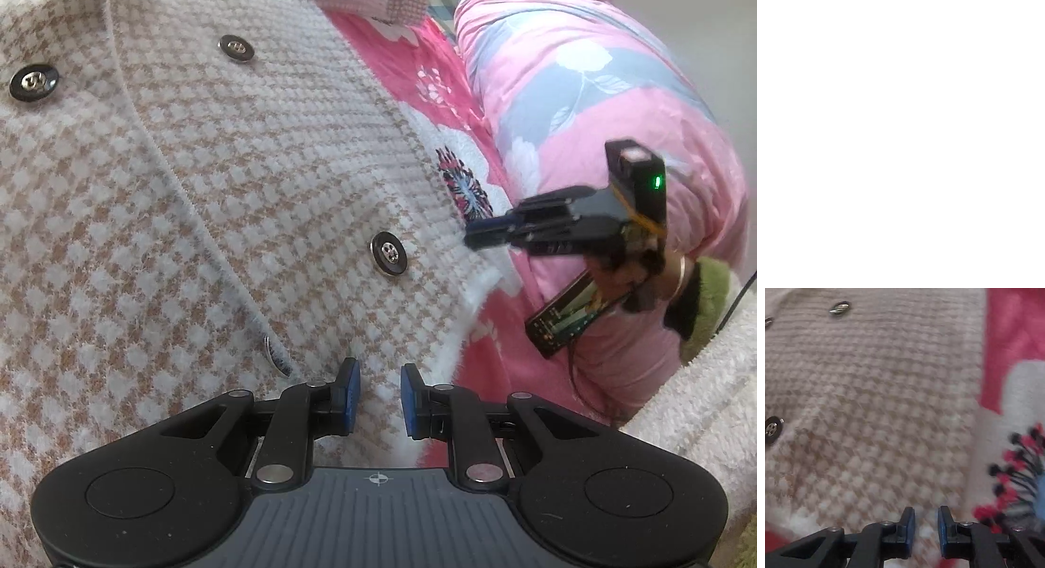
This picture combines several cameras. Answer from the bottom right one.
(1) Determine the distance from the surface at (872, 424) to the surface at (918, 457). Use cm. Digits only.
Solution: 4
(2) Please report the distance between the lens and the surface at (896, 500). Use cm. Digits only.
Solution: 16
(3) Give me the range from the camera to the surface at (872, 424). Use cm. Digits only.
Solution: 19
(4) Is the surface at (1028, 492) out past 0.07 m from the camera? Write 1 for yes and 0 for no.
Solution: 1
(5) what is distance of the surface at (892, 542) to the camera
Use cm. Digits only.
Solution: 8
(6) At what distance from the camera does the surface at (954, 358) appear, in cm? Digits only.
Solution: 21
